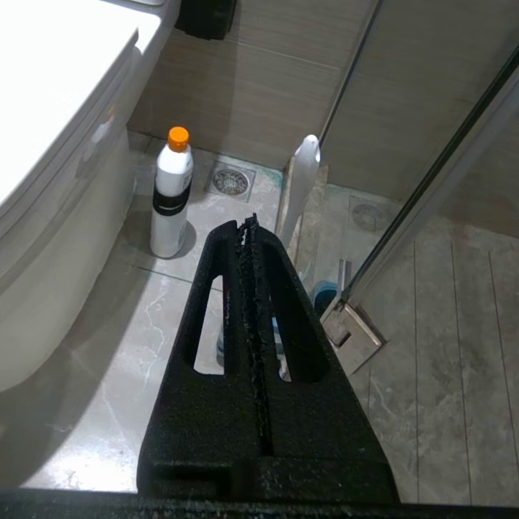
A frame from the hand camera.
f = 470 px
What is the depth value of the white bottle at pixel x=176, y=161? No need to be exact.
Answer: 72 cm
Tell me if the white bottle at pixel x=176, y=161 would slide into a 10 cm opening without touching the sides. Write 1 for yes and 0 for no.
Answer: 1
